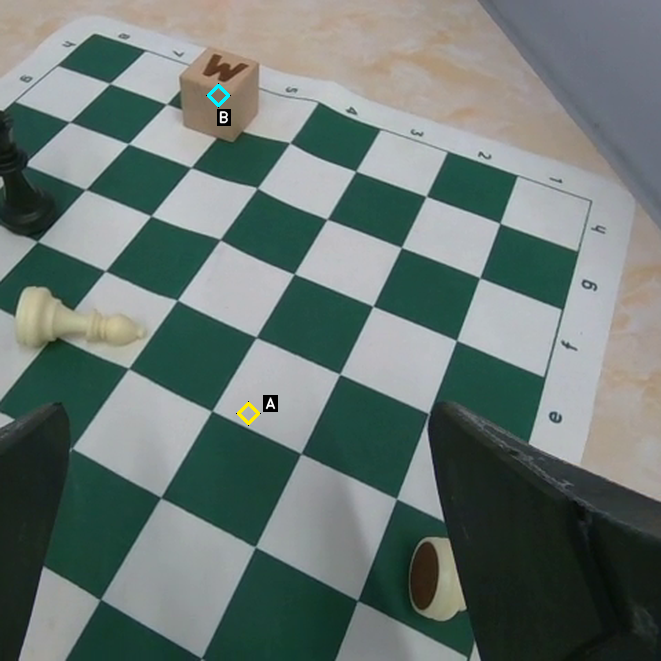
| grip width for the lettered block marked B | 4 cm. |
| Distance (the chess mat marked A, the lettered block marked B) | 16 cm. |
